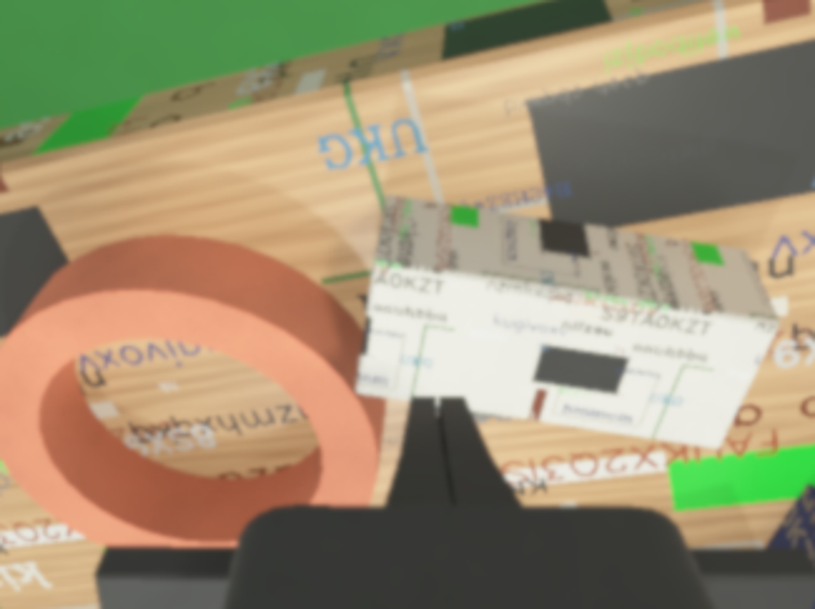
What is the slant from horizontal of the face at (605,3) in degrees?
approx. 90 degrees

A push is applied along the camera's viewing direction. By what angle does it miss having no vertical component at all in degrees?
approx. 52 degrees

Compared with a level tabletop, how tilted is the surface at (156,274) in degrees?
approx. 90 degrees

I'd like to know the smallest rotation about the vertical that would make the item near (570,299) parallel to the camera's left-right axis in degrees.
approx. 8 degrees

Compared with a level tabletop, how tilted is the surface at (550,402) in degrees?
approx. 0 degrees

